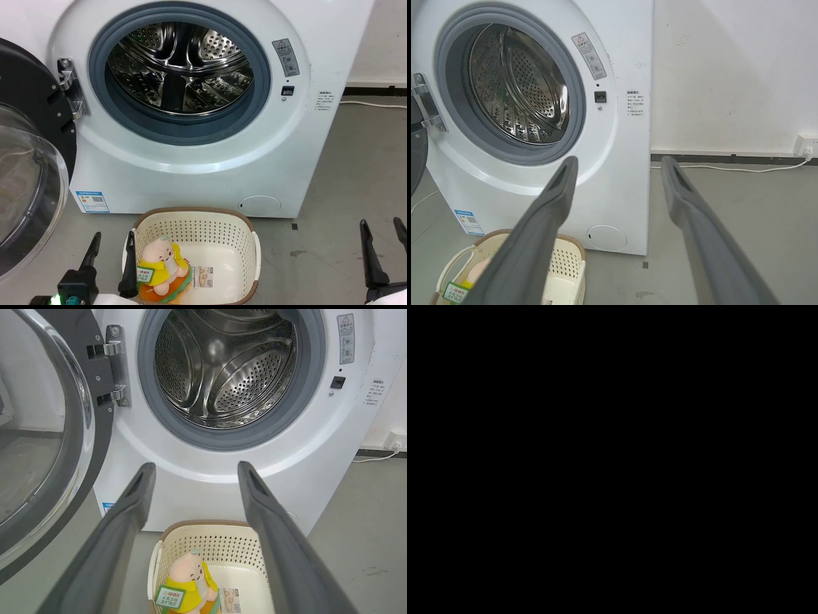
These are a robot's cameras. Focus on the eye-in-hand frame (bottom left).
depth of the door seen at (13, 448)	254 mm
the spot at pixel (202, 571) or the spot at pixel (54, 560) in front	The spot at pixel (202, 571)
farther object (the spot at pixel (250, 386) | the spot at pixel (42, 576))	The spot at pixel (250, 386)
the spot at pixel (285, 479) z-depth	498 mm
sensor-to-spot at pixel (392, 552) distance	642 mm
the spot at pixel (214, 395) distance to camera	770 mm
